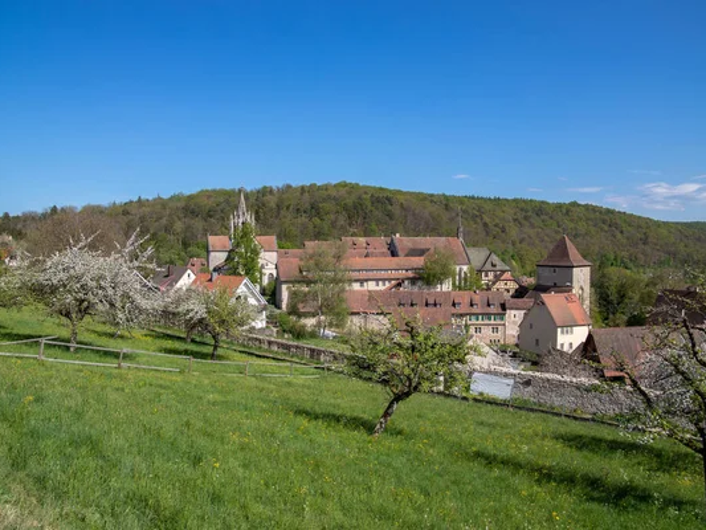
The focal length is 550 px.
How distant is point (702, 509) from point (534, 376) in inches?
674

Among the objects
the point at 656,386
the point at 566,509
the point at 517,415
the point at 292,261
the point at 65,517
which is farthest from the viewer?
the point at 292,261

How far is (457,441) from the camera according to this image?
48.4 feet

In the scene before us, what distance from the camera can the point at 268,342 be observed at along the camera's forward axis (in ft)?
122

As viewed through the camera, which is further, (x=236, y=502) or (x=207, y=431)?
(x=207, y=431)

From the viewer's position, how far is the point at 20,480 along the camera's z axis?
23.1 feet

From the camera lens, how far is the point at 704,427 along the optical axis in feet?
35.1

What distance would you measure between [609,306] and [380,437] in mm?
71583

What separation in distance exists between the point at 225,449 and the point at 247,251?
179ft

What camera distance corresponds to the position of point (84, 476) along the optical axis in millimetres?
7626

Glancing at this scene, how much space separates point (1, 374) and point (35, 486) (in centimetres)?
688

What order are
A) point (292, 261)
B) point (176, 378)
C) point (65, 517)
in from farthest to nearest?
point (292, 261), point (176, 378), point (65, 517)

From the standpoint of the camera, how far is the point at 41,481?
727 cm

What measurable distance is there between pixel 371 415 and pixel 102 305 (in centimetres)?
1096

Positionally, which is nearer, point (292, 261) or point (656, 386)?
point (656, 386)

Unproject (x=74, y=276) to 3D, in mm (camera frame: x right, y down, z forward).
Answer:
(-10197, 419, 20104)

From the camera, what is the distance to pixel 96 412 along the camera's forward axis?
1059 centimetres

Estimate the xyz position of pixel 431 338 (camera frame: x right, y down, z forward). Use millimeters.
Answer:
(2018, 1902, 14194)

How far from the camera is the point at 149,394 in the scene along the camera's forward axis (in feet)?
46.1

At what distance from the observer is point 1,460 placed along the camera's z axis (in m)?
7.38

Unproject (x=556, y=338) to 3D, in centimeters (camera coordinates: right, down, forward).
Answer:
(1845, 666, 4975)

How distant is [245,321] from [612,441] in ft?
58.8

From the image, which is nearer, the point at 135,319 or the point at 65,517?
the point at 65,517
